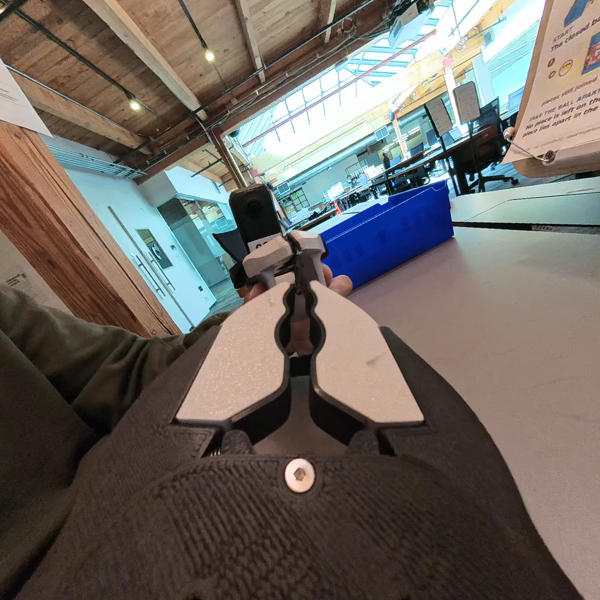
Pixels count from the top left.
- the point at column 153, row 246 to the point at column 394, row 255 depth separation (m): 4.06
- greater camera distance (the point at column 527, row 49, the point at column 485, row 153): point at column 527, row 49
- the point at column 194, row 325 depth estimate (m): 4.51
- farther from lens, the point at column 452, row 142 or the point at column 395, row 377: point at column 452, row 142
